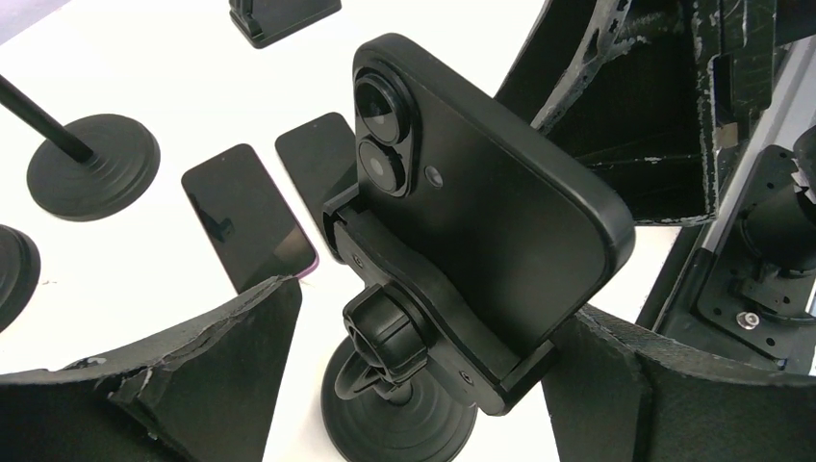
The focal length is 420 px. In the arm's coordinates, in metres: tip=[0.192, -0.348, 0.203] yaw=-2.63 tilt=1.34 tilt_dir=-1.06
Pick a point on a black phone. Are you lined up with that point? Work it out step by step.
Black phone: at (483, 196)
Spot straight below the gripper: (408, 286)
Gap right in the picture ≈ 0.016 m
Gap up in the picture ≈ -0.009 m, ignoring height (the point only appears above the landing spot because of the viewpoint)
Picture right, in the arm's axes = (cos(yaw), sin(yaw)) = (cos(-2.63), sin(-2.63)) = (-0.872, -0.490)
Picture up, in the arm's axes = (-sin(yaw), cos(yaw)) = (0.490, -0.872)
Move = gap right × picture right + gap up × picture up = 0.016 × (-0.872, -0.490) + (-0.009) × (0.490, -0.872) = (-0.018, 0.000) m
Target = tip + move = (0.192, -0.348) + (-0.018, 0.000) = (0.174, -0.348) m
Length of the move = √((-0.018)² + 0.000²) = 0.018 m
Lined up (within 0.02 m)? 0.018 < 0.02, so yes
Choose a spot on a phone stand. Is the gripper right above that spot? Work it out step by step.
Phone stand: at (94, 161)
Spot straight below the gripper: (408, 286)
Gap right in the picture ≈ -0.292 m
Gap up in the picture ≈ 0.179 m
Picture right, in the arm's axes = (cos(yaw), sin(yaw)) = (cos(-2.63), sin(-2.63)) = (-0.872, -0.490)
Picture up, in the arm's axes = (-sin(yaw), cos(yaw)) = (0.490, -0.872)
Move = gap right × picture right + gap up × picture up = -0.292 × (-0.872, -0.490) + 0.179 × (0.490, -0.872) = (0.342, -0.013) m
Target = tip + move = (0.192, -0.348) + (0.342, -0.013) = (0.534, -0.361) m
Length of the move = √(0.342² + (-0.013)²) = 0.342 m
Lined up (within 0.02 m)? 0.342 ≥ 0.02, so no
